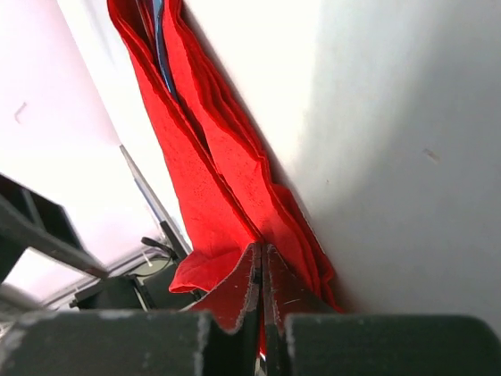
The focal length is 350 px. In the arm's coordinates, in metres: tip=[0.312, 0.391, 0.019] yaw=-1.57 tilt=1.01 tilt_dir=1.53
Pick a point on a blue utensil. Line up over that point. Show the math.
Blue utensil: pixel (159, 37)
Where the gripper would land: (271, 244)
Gap right in the picture ≈ -0.070 m
Gap up in the picture ≈ 0.065 m
Picture right, in the arm's axes = (cos(yaw), sin(yaw)) = (cos(-1.57), sin(-1.57)) = (0.001, -1.000)
Picture up, in the arm's axes = (-sin(yaw), cos(yaw)) = (1.000, 0.001)
Move = gap right × picture right + gap up × picture up = -0.070 × (0.001, -1.000) + 0.065 × (1.000, 0.001) = (0.065, 0.070) m
New position = tip + move = (0.312, 0.391) + (0.065, 0.070) = (0.377, 0.461) m
Length of the move = √(0.065² + 0.070²) = 0.096 m
Lined up before the move (within 0.02 m)? 0.096 ≥ 0.02, so no
